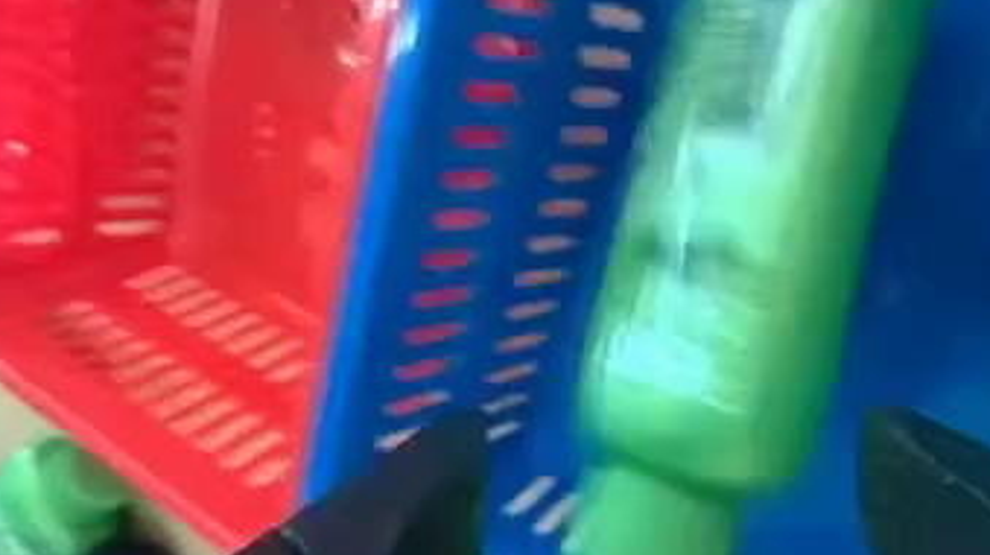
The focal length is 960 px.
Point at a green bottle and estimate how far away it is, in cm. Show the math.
Pixel: (772, 121)
Opposite edges: (624, 218), (856, 279)
Size in the image = √((856 - 624)² + (279 - 218)²) = 240 px
Physical size ≈ 3.6 cm
Depth = focal length × physical size / size in the image = 960 × 3.6 / 240 = 14.4 cm
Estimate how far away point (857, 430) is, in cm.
17.1
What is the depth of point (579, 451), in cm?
19.6
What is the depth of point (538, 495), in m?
0.190
